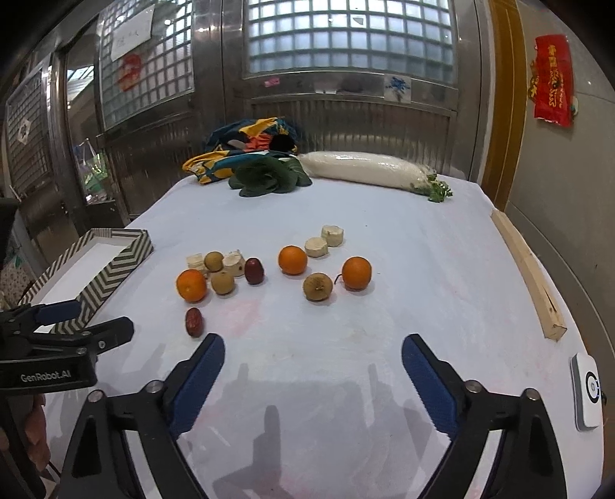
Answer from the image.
[request] how wide the brown round fruit at (317,285) is in mm? Leave out the unit.
[reply] 28
[request] I'm wondering how far the colourful cloth at (221,158) is from the brown round fruit at (317,285). Use mm. Leave out the unit.
[reply] 492
